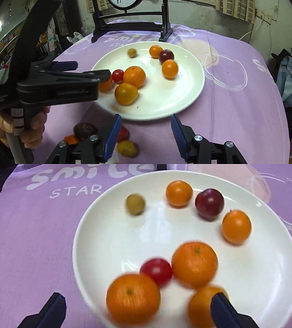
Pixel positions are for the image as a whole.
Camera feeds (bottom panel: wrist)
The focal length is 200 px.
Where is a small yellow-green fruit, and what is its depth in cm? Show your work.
Pixel: (135, 204)
Opposite edges: (135, 193), (135, 216)
Size in pixels = 216 - 193 = 23 px
Actual size ≈ 2.9 cm
Distance = focal length * actual size / size in pixels = 200 * 2.9 / 23 = 25.2 cm
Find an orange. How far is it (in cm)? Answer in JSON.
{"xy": [237, 227], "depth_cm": 20.4}
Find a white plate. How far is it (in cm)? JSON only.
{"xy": [264, 295], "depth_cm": 17.8}
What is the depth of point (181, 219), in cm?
25.5
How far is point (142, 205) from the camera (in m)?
0.251
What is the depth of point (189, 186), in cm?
25.4
